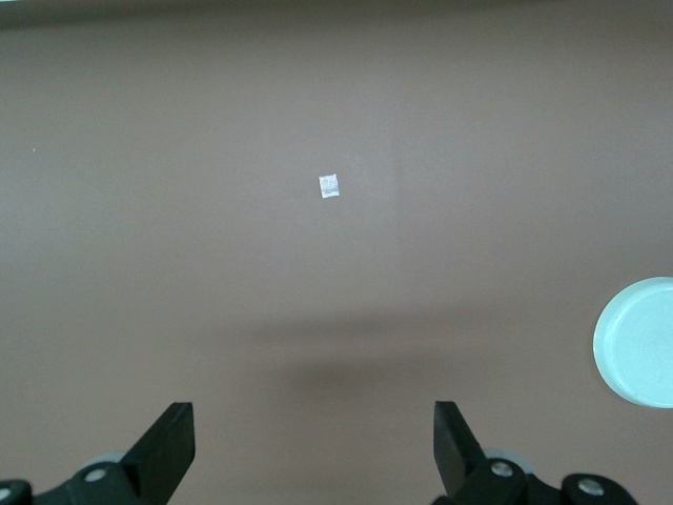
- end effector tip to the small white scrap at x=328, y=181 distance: 0.43 m
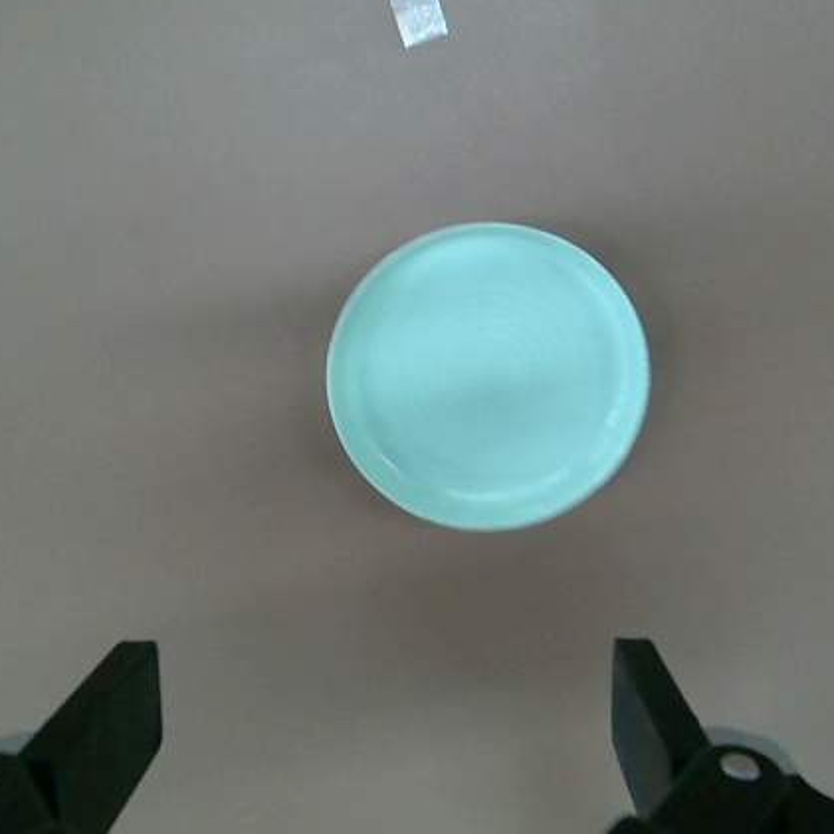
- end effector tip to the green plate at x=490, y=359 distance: 0.30 m
